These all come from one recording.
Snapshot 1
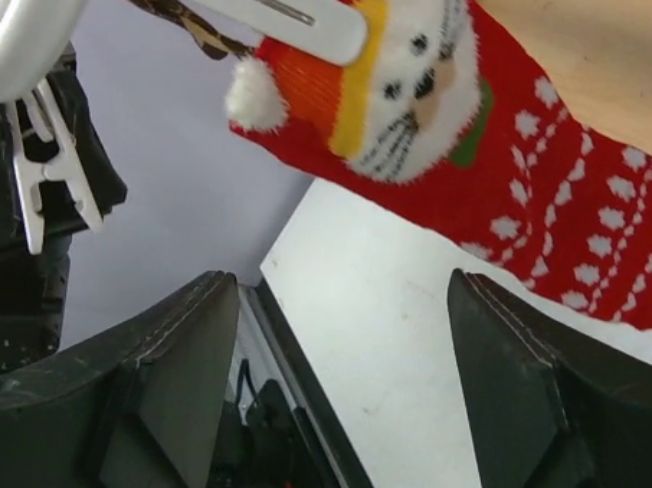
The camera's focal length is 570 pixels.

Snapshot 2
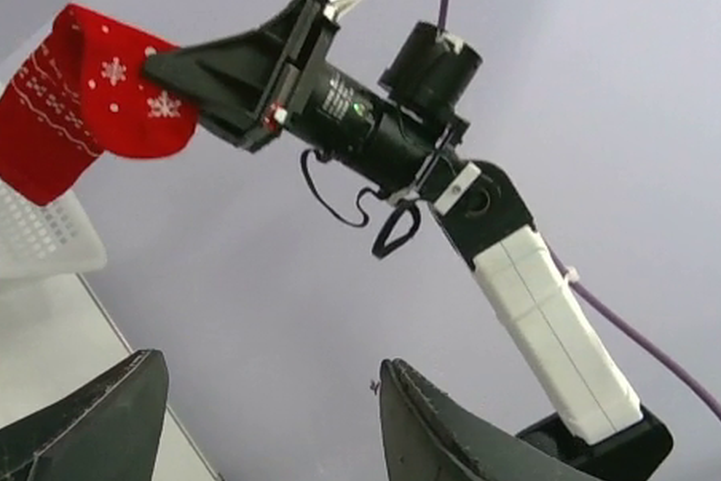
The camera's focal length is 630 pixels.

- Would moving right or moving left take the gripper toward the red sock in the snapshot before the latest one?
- right
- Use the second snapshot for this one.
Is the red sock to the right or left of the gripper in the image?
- left
